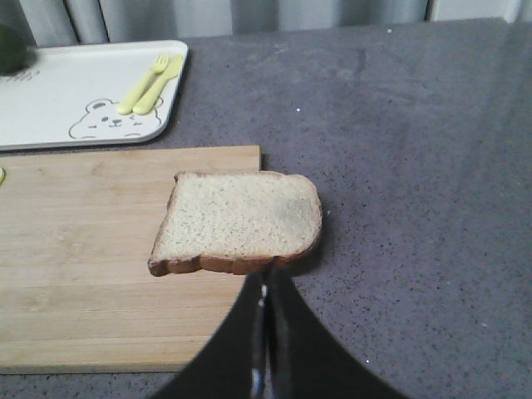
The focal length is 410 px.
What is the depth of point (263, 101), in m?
0.539
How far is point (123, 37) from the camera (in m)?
0.731
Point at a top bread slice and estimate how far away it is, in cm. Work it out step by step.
Pixel: (238, 222)
Edges: (162, 224), (321, 222)
Span in pixels = sqrt((321 - 162)^2 + (224 - 222)^2) = 159 px
Actual span ≈ 13.6 cm
Distance from the camera = focal length * actual span / span in pixels = 410 * 13.6 / 159 = 35.1 cm
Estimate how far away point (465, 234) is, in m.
0.360
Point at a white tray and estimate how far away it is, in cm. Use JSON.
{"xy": [60, 103], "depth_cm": 56.6}
